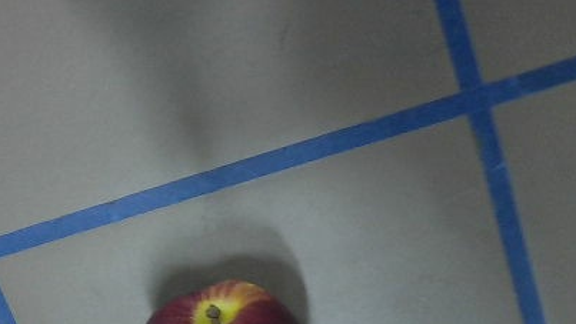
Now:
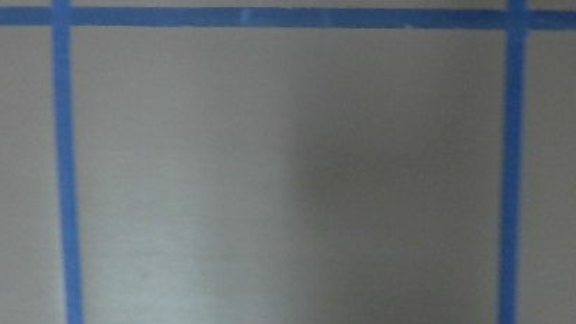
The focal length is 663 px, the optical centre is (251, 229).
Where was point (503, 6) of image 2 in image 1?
out of view
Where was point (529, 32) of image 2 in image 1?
out of view
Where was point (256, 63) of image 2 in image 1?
out of view
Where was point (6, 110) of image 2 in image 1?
out of view
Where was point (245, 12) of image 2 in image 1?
out of view
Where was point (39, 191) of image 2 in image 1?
out of view
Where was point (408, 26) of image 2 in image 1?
out of view
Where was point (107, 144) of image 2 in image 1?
out of view
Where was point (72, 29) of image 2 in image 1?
out of view
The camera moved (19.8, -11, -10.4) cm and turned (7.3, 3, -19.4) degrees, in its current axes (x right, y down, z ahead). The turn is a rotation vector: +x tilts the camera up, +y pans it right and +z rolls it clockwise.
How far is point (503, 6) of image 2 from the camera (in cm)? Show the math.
Same point in image 1: out of view, so can't triangulate
Depth by eye ~ 33.9 cm
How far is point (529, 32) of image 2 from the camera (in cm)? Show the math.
Same point in image 1: out of view, so can't triangulate
Depth by eye ~ 34.0 cm
